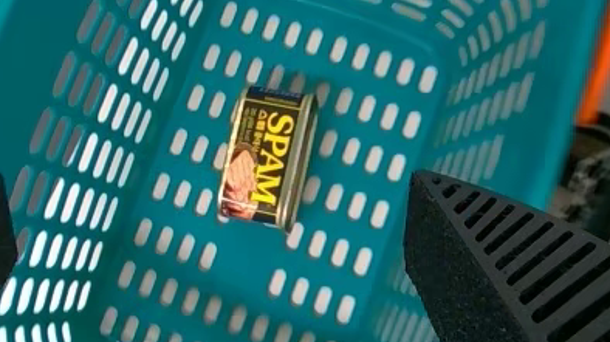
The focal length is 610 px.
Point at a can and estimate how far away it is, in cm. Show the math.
Position in the image: (270, 146)
Edge pixels: (256, 220), (279, 92)
Size in the image = √((279 − 256)² + (220 − 92)²) = 130 px
Real size ≈ 9.1 cm
Distance from the camera = focal length × real size / size in the image = 610 × 9.1 / 130 = 42.7 cm
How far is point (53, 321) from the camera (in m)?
0.41
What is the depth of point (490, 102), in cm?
34.1
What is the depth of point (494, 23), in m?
0.36
